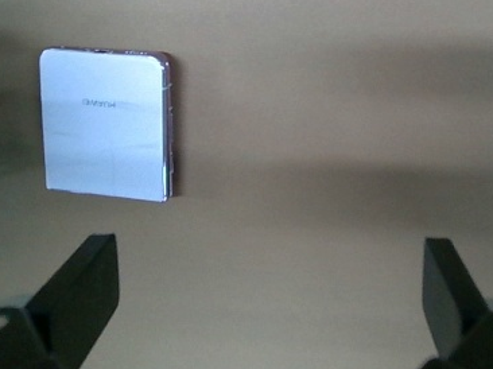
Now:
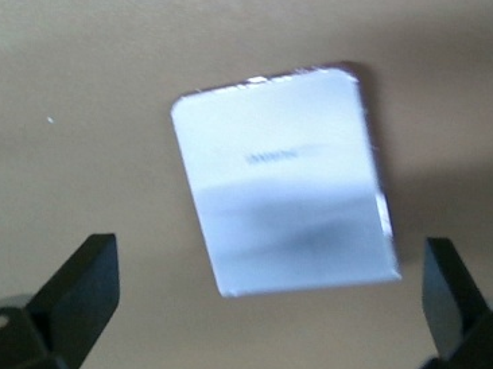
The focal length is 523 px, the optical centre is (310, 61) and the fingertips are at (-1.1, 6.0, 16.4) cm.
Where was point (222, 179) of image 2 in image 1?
[64, 110]
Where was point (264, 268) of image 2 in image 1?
[78, 175]
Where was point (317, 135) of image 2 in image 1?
[131, 97]
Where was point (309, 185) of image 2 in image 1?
[120, 128]
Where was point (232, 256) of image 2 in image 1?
[59, 163]
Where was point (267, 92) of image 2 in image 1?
[105, 60]
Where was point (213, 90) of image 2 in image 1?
[71, 50]
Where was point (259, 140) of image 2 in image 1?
[93, 91]
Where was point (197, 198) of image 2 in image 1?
[44, 118]
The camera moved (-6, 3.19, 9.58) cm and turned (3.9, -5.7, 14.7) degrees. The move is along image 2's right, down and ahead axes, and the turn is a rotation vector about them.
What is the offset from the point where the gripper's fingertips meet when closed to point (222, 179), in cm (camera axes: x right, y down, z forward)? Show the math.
Same point in image 1: (64, 110)
Lens distortion: small
Without the rotation = (64, 110) rotated by (-3.9, 5.7, -14.7) degrees = (146, 196)
Shift in x = 146 - 222 = -76 px
Pixels from centre = 146 - 310 = -164 px
Depth = (focal length * move right - pixels from centre * move ahead) / shift = (523 * (-6) - (-164) * 9.58) / (-76) = (-3138 - (-1571.12)) / (-76) = -1566.88 / (-76) = 20.6 cm
Right of the camera = (x - centre x) * depth / focal length = (222 - 310) * 20.6 / 523 = -3.5 cm
Down from the camera = (y - centre y) * depth / focal length = (179 - 61) * 20.6 / 523 = 4.6 cm
From the fingertips = (right, down, depth) - fingertips = (-3.5, 4.6, 20.6) - (-1.1, 6.0, 16.4) = (-2.4, -1.4, 4.2) cm
If I closed now, would that point be between the fingertips? no
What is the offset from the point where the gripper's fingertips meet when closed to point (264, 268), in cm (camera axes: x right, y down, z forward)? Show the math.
Same point in image 1: (78, 175)
Lens distortion: small
Without the rotation = (78, 175) rotated by (-3.9, 5.7, -14.7) degrees = (173, 256)
Shift in x = 173 - 264 = -91 px
Pixels from centre = 173 - 310 = -137 px
Depth = (focal length * move right - pixels from centre * move ahead) / shift = (523 * (-6) - (-137) * 9.58) / (-91) = (-3138 - (-1312.46)) / (-91) = -1825.54 / (-91) = 20.1 cm
Right of the camera = (x - centre x) * depth / focal length = (264 - 310) * 20.1 / 523 = -1.8 cm
Down from the camera = (y - centre y) * depth / focal length = (268 - 61) * 20.1 / 523 = 8.0 cm
From the fingertips = (right, down, depth) - fingertips = (-1.8, 8.0, 20.1) - (-1.1, 6.0, 16.4) = (-0.7, 2.0, 3.7) cm
If I closed now, would that point be between the fingertips? no
